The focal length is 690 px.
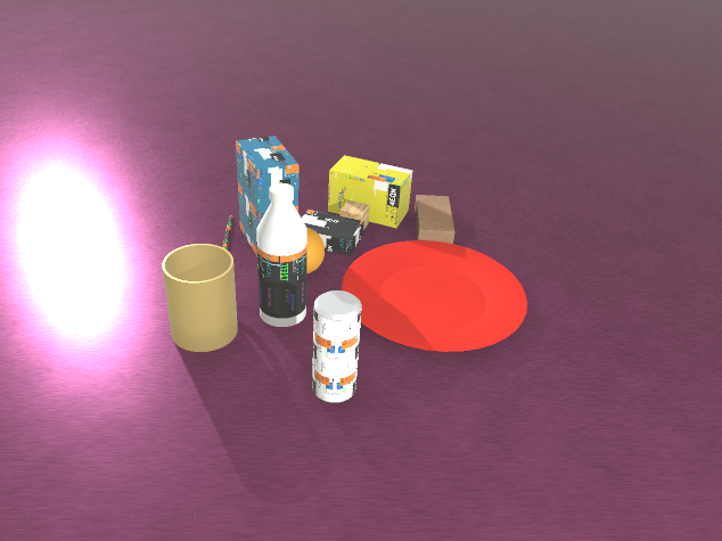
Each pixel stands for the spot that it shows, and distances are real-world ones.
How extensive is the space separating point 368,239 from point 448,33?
123.9cm

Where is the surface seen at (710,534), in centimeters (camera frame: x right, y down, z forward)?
(35.6, 26.9, 70.4)

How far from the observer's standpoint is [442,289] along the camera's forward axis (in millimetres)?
1019

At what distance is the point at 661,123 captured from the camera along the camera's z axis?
1618mm

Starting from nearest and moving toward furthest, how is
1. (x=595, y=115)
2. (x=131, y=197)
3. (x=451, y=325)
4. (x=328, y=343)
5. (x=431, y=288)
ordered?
(x=328, y=343) → (x=451, y=325) → (x=431, y=288) → (x=131, y=197) → (x=595, y=115)

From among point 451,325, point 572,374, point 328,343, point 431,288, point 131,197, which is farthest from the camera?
point 131,197

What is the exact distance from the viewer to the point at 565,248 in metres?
1.140

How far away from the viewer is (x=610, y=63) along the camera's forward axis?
197.7cm

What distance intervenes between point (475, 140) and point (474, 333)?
2.176 feet

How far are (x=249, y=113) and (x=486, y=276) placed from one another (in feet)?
2.450

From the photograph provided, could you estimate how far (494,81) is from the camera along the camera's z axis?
5.889ft

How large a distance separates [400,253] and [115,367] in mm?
454

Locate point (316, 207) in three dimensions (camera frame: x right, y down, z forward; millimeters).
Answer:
(-79, -109, 1205)

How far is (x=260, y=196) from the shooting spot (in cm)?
99.7

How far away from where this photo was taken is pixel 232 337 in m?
0.907

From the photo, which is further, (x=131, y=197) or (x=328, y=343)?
(x=131, y=197)

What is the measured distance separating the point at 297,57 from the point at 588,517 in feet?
4.847

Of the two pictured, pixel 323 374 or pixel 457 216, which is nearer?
pixel 323 374

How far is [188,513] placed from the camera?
691 millimetres

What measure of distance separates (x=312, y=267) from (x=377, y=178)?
21.6 cm

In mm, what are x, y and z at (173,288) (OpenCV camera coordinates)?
(-227, 22, 837)

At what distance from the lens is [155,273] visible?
1019 mm
